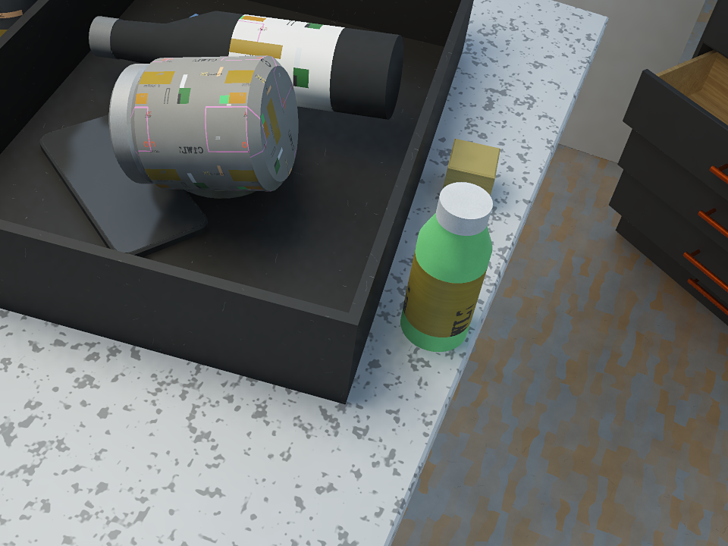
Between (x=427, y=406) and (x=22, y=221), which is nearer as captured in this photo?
(x=427, y=406)

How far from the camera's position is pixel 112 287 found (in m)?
0.498

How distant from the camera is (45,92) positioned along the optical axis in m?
0.673

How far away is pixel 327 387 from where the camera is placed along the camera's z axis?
51.4 cm

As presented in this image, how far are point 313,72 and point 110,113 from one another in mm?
150

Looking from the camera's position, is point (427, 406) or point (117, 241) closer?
point (427, 406)

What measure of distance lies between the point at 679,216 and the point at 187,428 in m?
1.453

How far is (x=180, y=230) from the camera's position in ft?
1.930

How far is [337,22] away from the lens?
2.605 feet

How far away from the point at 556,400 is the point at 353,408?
4.100ft

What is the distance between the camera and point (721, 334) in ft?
6.097

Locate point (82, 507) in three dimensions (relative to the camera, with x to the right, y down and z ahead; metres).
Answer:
(-0.148, 0.123, 0.462)

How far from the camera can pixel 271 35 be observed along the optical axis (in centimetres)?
61.8

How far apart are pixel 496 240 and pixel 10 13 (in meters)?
0.395

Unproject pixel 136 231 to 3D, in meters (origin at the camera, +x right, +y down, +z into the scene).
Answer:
(-0.151, -0.027, 0.583)

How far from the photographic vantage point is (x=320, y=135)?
684mm

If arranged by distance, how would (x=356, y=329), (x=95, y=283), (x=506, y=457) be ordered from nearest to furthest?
1. (x=356, y=329)
2. (x=95, y=283)
3. (x=506, y=457)
